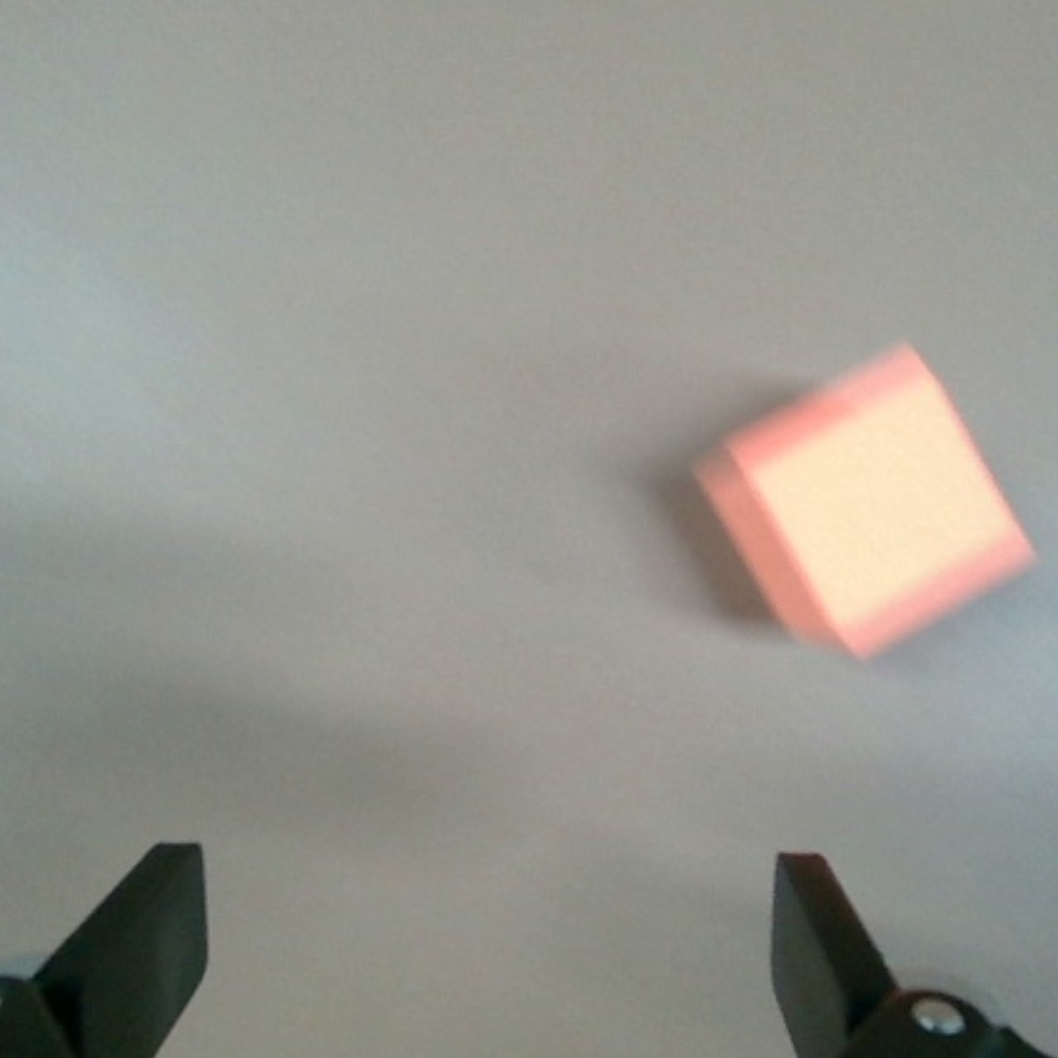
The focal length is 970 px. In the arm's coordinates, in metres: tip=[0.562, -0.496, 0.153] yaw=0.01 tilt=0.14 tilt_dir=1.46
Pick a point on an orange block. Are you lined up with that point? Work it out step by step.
Orange block: at (862, 510)
Spot straight below the gripper: (515, 746)
Error right in the picture ≈ 0.097 m
Error up in the picture ≈ 0.071 m
Picture right, in the arm's axes = (cos(yaw), sin(yaw)) = (cos(0.01), sin(0.01)) = (1.000, 0.010)
Picture up, in the arm's axes = (-sin(yaw), cos(yaw)) = (-0.010, 1.000)
Move = error right × picture right + error up × picture up = 0.097 × (1.000, 0.010) + 0.071 × (-0.010, 1.000) = (0.096, 0.072) m
Target = tip + move = (0.562, -0.496) + (0.096, 0.072) = (0.658, -0.424) m
Length of the move = √(0.096² + 0.072²) = 0.120 m
Lined up (within 0.02 m)? 0.120 ≥ 0.02, so no
